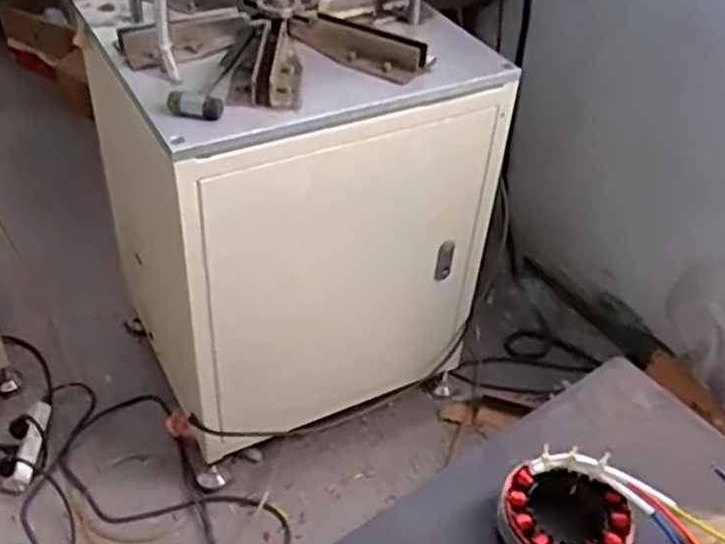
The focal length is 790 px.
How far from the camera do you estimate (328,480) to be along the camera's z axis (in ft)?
5.009

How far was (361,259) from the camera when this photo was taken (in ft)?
4.276

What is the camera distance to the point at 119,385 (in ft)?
5.420

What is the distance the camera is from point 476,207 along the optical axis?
4.275 feet

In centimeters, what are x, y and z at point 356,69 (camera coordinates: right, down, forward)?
(-1.0, -30.3, 118.2)

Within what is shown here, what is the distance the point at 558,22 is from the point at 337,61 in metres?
0.717

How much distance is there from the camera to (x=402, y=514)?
1.858 ft

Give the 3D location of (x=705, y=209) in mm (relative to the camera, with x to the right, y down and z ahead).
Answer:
(773, -140, 1818)

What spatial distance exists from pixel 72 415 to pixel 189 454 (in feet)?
0.901

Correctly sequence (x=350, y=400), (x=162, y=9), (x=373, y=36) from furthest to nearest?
(x=350, y=400)
(x=373, y=36)
(x=162, y=9)

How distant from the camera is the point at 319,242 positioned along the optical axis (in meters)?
1.241

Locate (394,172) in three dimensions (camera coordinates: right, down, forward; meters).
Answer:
(0.047, -0.150, 1.186)

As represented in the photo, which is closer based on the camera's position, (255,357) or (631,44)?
(255,357)

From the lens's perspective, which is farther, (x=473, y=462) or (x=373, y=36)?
(x=373, y=36)

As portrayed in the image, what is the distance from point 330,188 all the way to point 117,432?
711mm

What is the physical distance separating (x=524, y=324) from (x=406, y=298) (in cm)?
52.1

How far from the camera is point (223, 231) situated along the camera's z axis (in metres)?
1.124

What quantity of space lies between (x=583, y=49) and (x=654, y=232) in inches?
18.51

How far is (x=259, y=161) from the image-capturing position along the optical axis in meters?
1.049

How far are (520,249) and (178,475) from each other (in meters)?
0.975

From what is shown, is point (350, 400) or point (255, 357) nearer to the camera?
point (255, 357)

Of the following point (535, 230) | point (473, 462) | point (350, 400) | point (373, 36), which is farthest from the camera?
point (535, 230)

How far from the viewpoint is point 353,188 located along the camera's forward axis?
3.865 ft
